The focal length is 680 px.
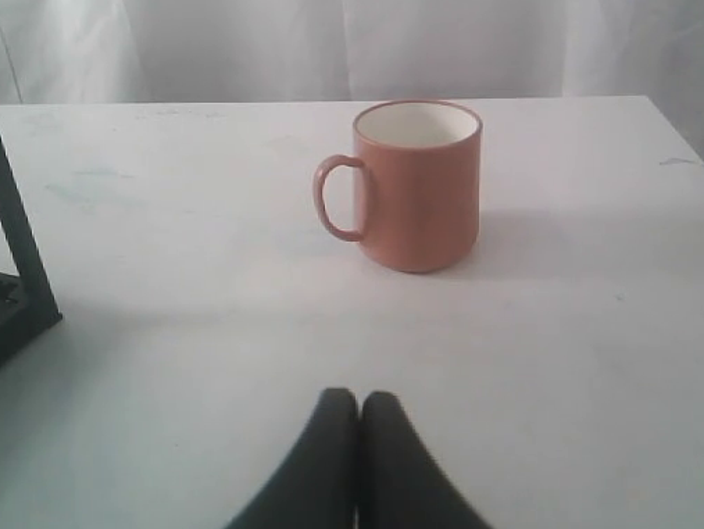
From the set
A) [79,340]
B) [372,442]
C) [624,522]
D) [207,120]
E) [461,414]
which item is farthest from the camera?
[207,120]

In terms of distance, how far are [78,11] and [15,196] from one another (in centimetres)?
49.9

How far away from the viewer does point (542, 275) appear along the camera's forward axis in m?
0.444

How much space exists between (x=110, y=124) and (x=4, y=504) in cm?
46.7

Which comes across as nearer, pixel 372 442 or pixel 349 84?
pixel 372 442

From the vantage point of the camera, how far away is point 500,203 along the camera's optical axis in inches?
20.75

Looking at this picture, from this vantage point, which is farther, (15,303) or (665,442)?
(15,303)

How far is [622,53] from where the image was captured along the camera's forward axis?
30.16 inches

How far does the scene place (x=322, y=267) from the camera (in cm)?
46.4

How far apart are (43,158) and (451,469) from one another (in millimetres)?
495

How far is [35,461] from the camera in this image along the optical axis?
13.16 inches

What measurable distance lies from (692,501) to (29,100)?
84.2 cm

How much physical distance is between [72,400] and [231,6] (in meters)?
0.535

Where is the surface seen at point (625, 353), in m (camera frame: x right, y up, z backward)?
(0.151, -0.049, -0.378)

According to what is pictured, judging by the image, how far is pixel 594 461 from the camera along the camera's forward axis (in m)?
0.318

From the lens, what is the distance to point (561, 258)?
45.9 centimetres

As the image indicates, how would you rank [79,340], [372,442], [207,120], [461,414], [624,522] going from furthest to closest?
[207,120]
[79,340]
[461,414]
[624,522]
[372,442]

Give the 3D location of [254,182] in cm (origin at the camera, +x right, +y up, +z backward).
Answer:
(-8.2, 6.9, -57.6)

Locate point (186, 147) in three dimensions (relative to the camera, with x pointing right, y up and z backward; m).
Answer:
(-0.154, 0.109, -0.640)

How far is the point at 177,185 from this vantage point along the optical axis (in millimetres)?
578

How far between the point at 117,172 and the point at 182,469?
0.350 meters

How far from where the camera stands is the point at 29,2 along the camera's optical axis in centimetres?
79.4
